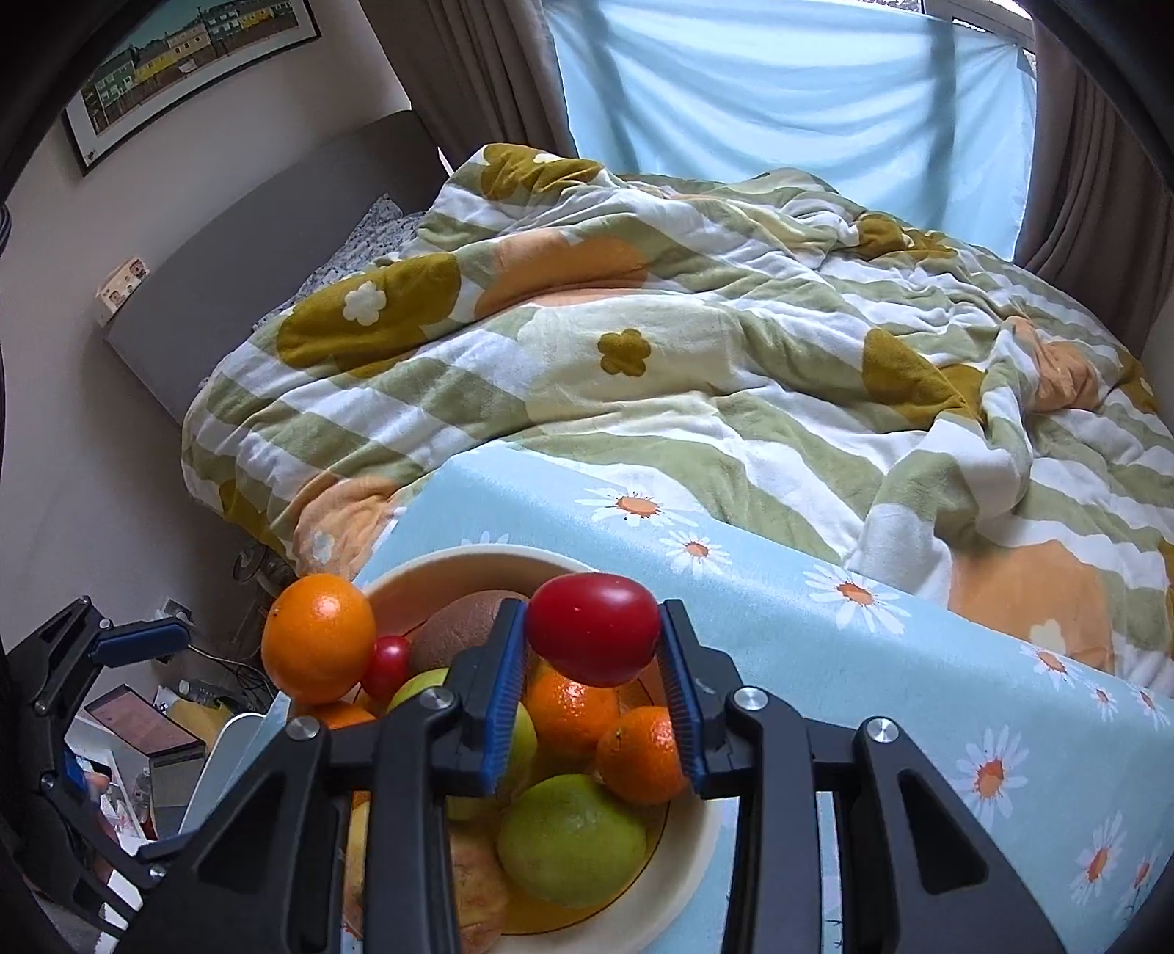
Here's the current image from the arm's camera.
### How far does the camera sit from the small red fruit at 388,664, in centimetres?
18.1 cm

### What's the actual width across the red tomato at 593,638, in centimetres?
3.4 cm

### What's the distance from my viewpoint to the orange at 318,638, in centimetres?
14.7 cm

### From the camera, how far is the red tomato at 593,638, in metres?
0.103 m

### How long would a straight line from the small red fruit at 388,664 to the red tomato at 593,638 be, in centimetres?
12.8 cm

